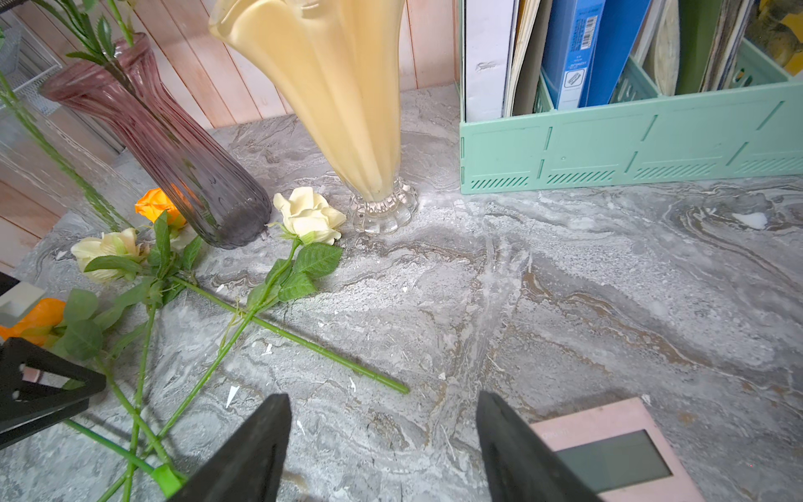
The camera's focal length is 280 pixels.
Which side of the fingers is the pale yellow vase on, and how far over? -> left by 4.1 centimetres
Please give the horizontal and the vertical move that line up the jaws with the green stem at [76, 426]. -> left by 32.5 centimetres, then down by 20.0 centimetres
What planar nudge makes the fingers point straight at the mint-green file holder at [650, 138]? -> right by 24.0 centimetres, then up by 5.7 centimetres
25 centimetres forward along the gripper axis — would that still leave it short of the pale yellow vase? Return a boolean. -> false
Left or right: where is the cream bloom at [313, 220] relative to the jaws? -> left
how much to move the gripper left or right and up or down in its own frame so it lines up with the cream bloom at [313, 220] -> left by 8.2 centimetres, then down by 2.7 centimetres
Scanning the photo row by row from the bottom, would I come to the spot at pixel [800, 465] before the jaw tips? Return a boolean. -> true
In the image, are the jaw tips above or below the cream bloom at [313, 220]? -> below
